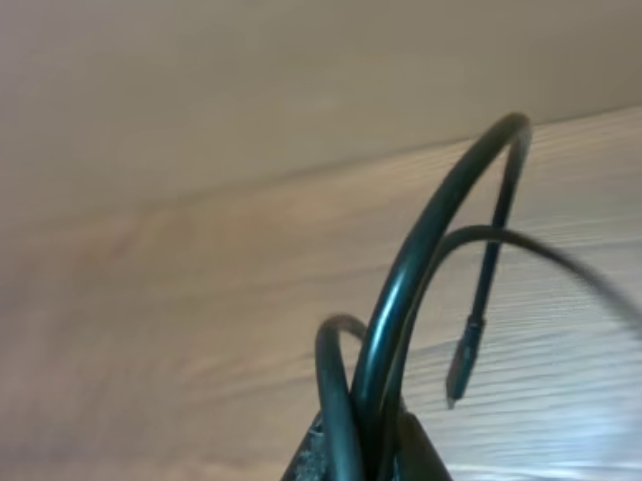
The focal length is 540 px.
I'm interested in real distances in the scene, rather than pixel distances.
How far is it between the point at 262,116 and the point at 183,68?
10.4 centimetres

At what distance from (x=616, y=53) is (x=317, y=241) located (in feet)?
1.301

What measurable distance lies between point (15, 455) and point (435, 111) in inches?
27.20

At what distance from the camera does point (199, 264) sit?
2.487 ft

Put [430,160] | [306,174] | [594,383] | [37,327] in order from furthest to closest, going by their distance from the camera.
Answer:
[37,327] > [306,174] > [430,160] > [594,383]

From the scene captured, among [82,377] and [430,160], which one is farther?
[82,377]

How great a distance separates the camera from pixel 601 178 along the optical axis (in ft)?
1.801

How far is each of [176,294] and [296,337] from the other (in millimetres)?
207

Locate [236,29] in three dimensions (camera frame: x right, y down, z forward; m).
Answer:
(-0.084, -0.214, 0.557)

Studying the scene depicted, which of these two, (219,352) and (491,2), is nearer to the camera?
(491,2)

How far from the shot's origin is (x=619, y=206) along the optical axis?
526mm

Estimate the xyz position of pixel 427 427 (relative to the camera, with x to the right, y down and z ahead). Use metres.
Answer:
(0.104, 0.182, 0.516)

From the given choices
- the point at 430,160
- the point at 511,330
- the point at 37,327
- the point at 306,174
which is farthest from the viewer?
the point at 37,327

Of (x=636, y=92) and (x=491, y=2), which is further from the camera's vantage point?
(x=636, y=92)

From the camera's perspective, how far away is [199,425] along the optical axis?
2.085 feet

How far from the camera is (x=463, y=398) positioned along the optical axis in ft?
1.677

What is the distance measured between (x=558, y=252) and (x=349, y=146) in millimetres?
297

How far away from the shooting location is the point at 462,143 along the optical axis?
65.5cm

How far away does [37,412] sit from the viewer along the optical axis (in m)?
0.764

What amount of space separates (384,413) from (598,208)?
54.0 centimetres

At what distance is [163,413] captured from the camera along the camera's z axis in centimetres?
66.7

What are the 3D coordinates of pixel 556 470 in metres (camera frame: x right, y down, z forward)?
(0.206, 0.201, 0.446)

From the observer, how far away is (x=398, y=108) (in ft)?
2.051
